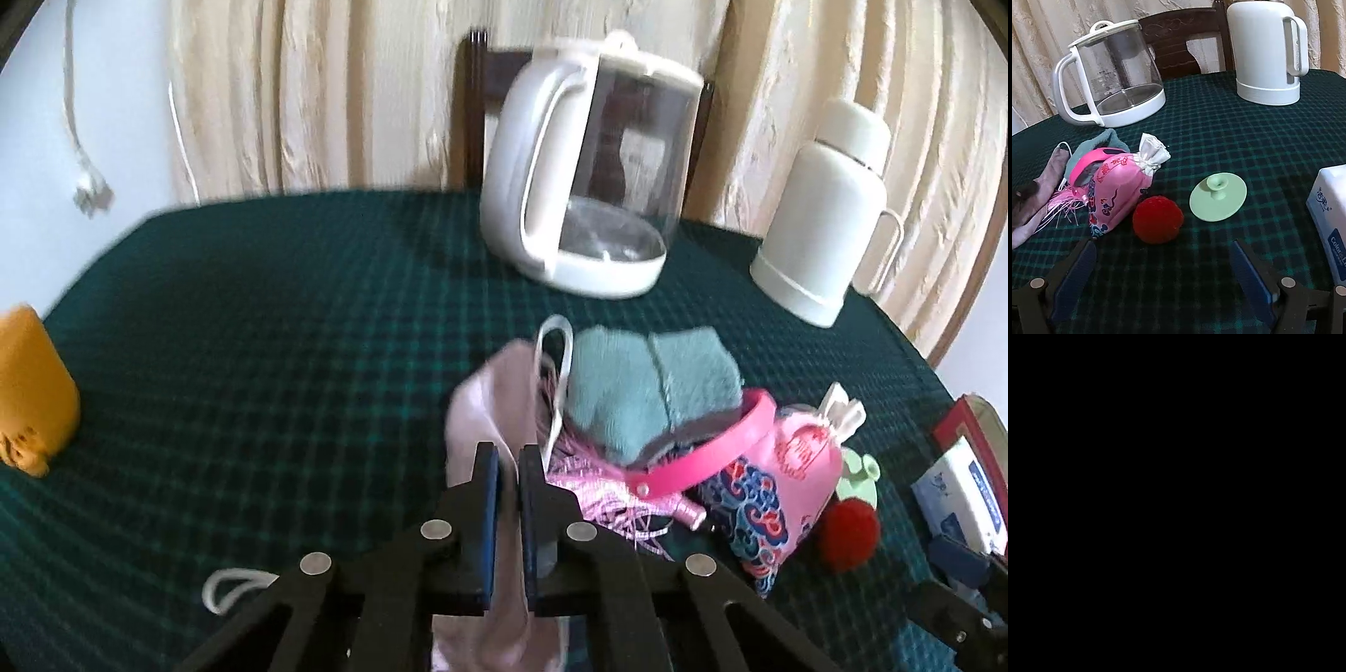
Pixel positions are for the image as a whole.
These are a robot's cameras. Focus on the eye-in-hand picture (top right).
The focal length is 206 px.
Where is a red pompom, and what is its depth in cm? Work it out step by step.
Pixel: (1158, 219)
Edge pixels: (1134, 209), (1179, 231)
Size in the image = sqrt((1179 - 1134)^2 + (231 - 209)^2) = 50 px
Actual size: about 4.0 cm
Distance from the camera = focal length * actual size / size in the image = 206 * 4.0 / 50 = 16.5 cm
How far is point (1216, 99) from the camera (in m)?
0.35
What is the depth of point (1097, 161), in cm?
20.8
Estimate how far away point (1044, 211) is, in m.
0.24
